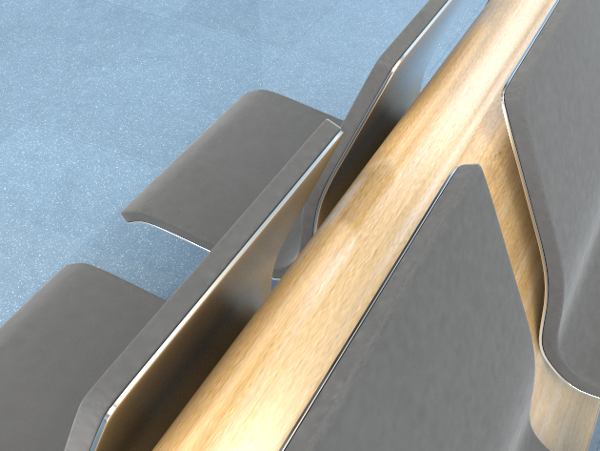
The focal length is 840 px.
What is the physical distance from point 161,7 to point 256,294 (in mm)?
2119

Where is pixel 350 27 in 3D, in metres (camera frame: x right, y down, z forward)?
(0.19, -0.72, 3.05)

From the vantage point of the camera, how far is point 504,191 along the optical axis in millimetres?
1246

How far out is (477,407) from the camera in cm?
100

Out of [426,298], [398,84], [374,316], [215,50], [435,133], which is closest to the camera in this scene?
[374,316]

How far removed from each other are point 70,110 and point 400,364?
2.06 m

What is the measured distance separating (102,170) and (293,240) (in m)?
0.98

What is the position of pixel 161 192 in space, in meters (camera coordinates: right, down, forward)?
(-0.28, -0.07, 1.73)

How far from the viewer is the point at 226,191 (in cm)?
175

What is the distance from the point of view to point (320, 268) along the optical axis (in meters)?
1.04

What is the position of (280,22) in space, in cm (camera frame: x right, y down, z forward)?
(-7, -74, 308)

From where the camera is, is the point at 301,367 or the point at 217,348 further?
the point at 217,348

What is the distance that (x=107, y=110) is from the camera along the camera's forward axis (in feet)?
8.76

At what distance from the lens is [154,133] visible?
2.57 m

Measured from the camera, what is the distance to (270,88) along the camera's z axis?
2754mm

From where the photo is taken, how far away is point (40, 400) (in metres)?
1.37

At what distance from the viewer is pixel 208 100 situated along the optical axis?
2.70 m

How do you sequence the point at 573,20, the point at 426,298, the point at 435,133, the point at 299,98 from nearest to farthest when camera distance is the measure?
the point at 426,298, the point at 435,133, the point at 573,20, the point at 299,98

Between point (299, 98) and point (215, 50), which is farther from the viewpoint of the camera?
point (215, 50)

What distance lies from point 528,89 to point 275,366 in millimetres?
531

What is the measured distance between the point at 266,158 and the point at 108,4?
1.64m

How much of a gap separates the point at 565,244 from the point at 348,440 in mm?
643

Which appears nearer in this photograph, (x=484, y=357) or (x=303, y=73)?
(x=484, y=357)
